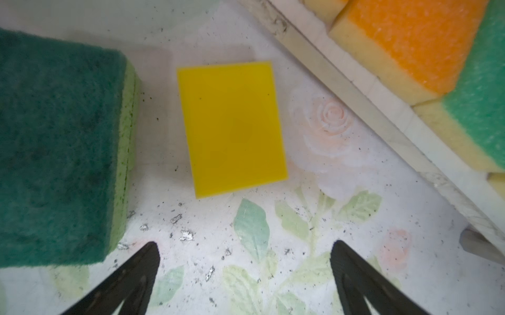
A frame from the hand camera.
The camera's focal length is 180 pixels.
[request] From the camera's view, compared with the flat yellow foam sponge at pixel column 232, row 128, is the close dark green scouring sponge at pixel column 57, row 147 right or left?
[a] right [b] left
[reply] [b]
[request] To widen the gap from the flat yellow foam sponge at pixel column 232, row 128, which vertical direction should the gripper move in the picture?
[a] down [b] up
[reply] [a]
